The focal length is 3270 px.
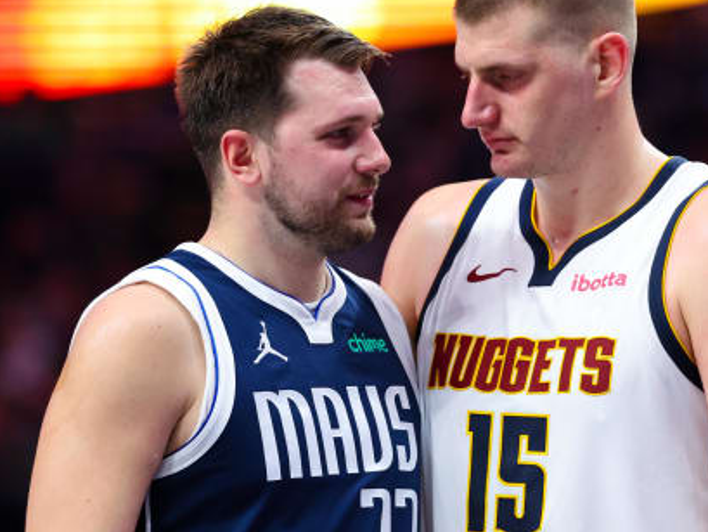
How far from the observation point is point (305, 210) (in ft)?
22.7

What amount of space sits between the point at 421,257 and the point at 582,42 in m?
0.97

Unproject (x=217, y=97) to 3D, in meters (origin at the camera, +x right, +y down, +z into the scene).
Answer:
(-0.30, -0.36, 7.07)

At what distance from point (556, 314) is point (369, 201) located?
490mm

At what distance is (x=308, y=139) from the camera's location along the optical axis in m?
6.95

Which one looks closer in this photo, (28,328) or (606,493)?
(606,493)

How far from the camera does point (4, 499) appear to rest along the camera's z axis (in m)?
18.7

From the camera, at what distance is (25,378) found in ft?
70.6

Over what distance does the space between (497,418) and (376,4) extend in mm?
16976

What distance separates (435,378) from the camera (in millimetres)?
7272

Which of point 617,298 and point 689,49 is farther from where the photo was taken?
point 689,49

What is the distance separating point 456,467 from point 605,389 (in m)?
0.52

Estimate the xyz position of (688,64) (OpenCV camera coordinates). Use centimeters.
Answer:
(242, -145, 2358)

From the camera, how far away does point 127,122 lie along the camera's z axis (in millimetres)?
25266

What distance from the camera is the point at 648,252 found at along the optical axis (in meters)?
6.73

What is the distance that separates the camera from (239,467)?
6.53 meters

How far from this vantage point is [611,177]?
23.0 ft

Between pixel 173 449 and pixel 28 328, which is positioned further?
pixel 28 328

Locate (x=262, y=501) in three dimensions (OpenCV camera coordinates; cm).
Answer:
(-18, 47, 656)

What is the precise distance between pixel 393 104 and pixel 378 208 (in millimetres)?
1434

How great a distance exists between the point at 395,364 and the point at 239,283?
1.79 feet
